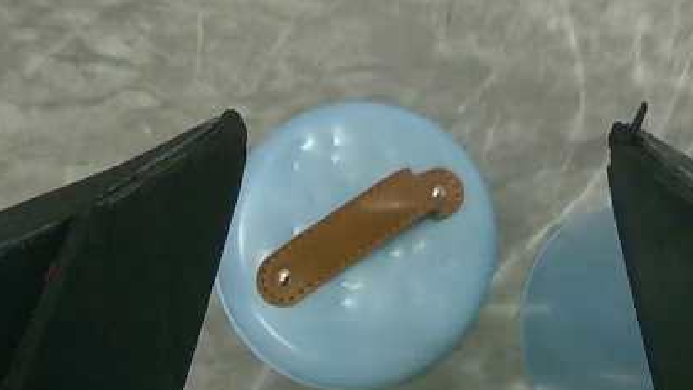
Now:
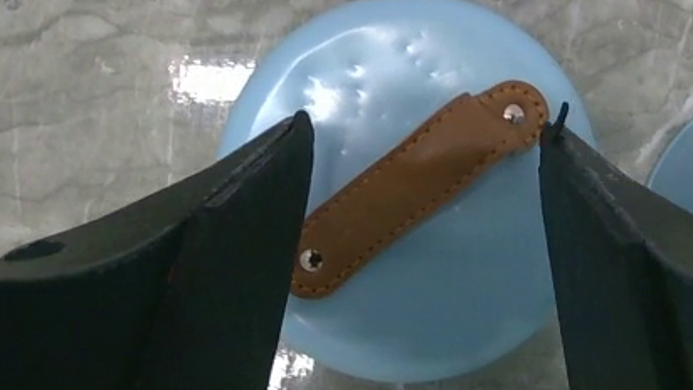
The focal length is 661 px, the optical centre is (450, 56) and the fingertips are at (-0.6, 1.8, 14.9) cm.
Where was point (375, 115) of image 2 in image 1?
[343, 175]
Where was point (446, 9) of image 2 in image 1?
[400, 116]
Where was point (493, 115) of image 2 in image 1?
[425, 189]
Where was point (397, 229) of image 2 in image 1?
[350, 258]
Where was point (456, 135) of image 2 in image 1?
[399, 196]
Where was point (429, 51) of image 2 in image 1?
[385, 140]
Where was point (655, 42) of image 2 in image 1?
[545, 163]
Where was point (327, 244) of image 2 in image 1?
[297, 265]
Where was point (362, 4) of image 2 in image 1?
[340, 106]
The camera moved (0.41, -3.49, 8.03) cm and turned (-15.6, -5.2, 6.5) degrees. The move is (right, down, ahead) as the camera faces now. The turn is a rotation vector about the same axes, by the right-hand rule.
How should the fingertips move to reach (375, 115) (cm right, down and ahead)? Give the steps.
In image 1: (343, 175)
Lens distortion: small
Corrected for the turn = (343, 175) rotated by (15.6, 5.2, -6.5) degrees = (409, 1)
Parallax in y = 1 - 115 = -114 px
Pixels from centre = 1 - 56 = -55 px
Depth = (focal length · move down - pixels from centre · move ahead) / parallax = (661 · (-3.49) - (-55) · 8.03) / (-114) = (-2306.89 - (-441.65)) / (-114) = -1865.24 / (-114) = 16.4 cm
Right of the camera = (x - centre x) · depth / focal length = (375 - 450) · 16.4 / 661 = -1.9 cm
Down from the camera = (y - centre y) · depth / focal length = (115 - 56) · 16.4 / 661 = 1.5 cm
Offset = (right, down, depth) - fingertips = (-1.9, 1.5, 16.4) - (-0.6, 1.8, 14.9) = (-1.3, -0.3, 1.5) cm
Between the fingers? maybe
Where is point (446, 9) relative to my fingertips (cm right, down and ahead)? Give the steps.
In image 1: (400, 116)
Lens distortion: small
Corrected for the turn = (400, 116) rotated by (15.6, 5.2, -6.5) degrees = (457, -63)
Parallax in y = -63 - 9 = -72 px
Pixels from centre = -63 - 56 = -119 px
Depth = (focal length · move down - pixels from centre · move ahead) / parallax = (661 · (-3.49) - (-119) · 8.03) / (-72) = (-2306.89 - (-955.57)) / (-72) = -1351.32 / (-72) = 18.8 cm
Right of the camera = (x - centre x) · depth / focal length = (446 - 450) · 18.8 / 661 = -0.1 cm
Down from the camera = (y - centre y) · depth / focal length = (9 - 56) · 18.8 / 661 = -1.3 cm
Offset = (right, down, depth) - fingertips = (-0.1, -1.3, 18.8) - (-0.6, 1.8, 14.9) = (0.5, -3.1, 3.9) cm
Between the fingers? no
